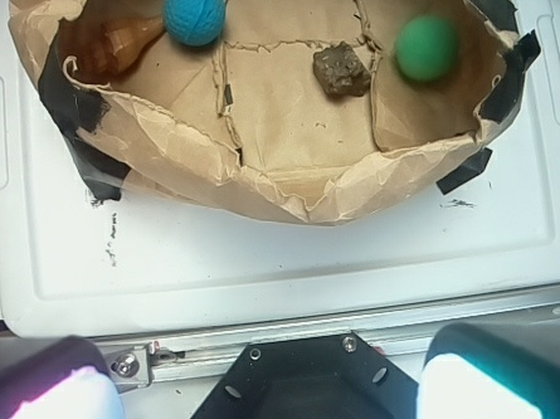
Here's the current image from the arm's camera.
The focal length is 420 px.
Find the distance between the nest located at (344, 71) and the camera. (Unit: cm)
Answer:
Approximately 26.9 centimeters.
Is it the surface at (13, 292) or the surface at (458, 149) that's closer to the camera?
Answer:
The surface at (458, 149).
the depth at the surface at (38, 210) in cm?
Answer:
Approximately 27.8 centimeters.
What's the z-distance of the surface at (400, 322) from the camera in cm?
Answer:
Approximately 27.7 centimeters.
How far does the camera sit from the surface at (61, 327) in cm?
Answer:
Approximately 27.1 centimeters.
Tell me the distance between the camera and the surface at (541, 77). (Unit: cm)
Answer:
Approximately 29.6 centimeters.
